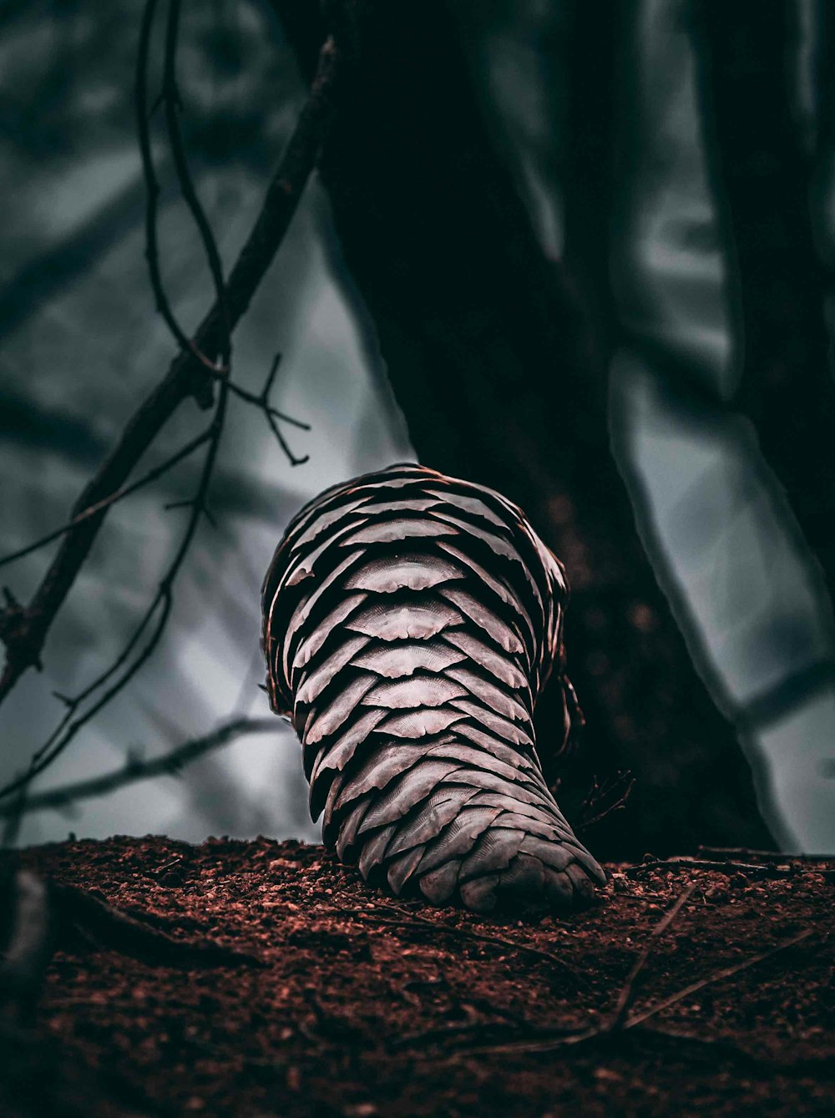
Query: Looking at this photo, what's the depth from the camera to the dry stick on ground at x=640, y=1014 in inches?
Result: 34.9 inches
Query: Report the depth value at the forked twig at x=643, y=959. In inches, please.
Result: 35.0 inches
